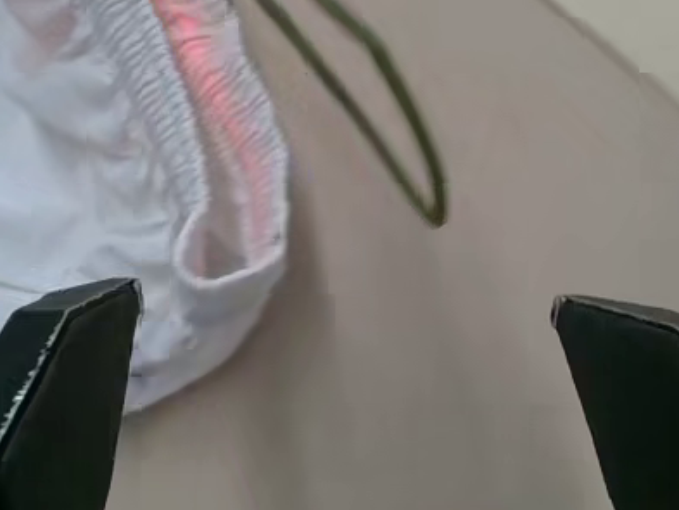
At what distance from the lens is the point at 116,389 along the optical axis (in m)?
0.088

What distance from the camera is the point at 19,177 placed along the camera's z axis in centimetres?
23.9

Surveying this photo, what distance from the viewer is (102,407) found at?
8.0cm

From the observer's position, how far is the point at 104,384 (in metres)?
0.082

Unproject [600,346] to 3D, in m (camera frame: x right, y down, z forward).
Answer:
(0.035, 0.012, 0.093)

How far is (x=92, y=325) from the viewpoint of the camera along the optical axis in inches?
3.05

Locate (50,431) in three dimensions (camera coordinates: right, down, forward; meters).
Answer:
(-0.028, 0.017, 0.064)

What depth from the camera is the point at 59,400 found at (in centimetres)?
6.6

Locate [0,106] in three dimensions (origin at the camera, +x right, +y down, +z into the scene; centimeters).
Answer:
(-12.8, -5.6, 25.1)

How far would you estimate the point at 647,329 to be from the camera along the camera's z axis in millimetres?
81

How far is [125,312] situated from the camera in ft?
0.308

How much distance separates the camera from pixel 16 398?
2.40 inches
